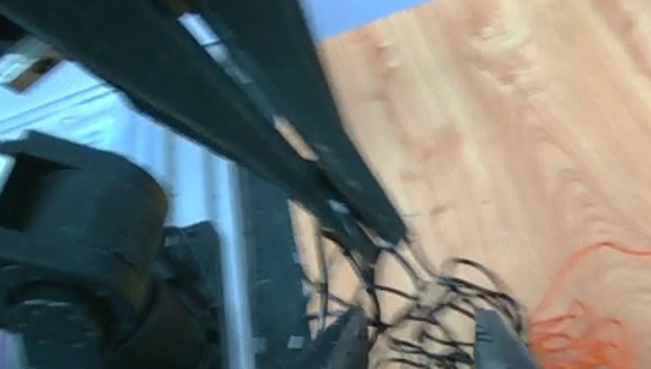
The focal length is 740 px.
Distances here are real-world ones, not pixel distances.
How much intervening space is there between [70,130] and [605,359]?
0.464 metres

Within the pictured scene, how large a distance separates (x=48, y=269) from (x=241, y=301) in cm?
16.6

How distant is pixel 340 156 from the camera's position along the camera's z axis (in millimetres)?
157

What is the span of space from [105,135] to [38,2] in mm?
499

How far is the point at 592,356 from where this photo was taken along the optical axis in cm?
34.0

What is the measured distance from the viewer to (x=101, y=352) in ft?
1.127

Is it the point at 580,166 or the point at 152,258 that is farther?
the point at 580,166

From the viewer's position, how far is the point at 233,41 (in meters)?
0.143

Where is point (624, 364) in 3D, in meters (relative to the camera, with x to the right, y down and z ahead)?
(0.144, 0.087, 0.331)

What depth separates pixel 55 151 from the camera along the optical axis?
1.122 feet

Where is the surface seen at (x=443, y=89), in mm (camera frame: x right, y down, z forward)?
(84, -66, 512)

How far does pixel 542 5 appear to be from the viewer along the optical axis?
1.756 feet

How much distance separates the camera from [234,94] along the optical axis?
14.8cm

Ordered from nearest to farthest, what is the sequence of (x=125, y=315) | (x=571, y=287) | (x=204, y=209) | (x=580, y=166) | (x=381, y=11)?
(x=125, y=315) → (x=571, y=287) → (x=580, y=166) → (x=204, y=209) → (x=381, y=11)

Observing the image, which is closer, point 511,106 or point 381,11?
point 511,106

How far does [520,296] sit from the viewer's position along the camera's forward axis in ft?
1.243

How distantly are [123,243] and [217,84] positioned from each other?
202 mm

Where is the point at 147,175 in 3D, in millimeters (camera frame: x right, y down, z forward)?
(-79, -4, 358)

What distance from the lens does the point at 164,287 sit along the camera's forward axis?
0.385m

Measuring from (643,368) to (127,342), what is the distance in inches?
9.55

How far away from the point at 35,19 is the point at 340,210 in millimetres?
69

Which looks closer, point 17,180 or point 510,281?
point 17,180

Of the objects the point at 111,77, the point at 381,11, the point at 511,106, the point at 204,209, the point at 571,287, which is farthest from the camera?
the point at 381,11
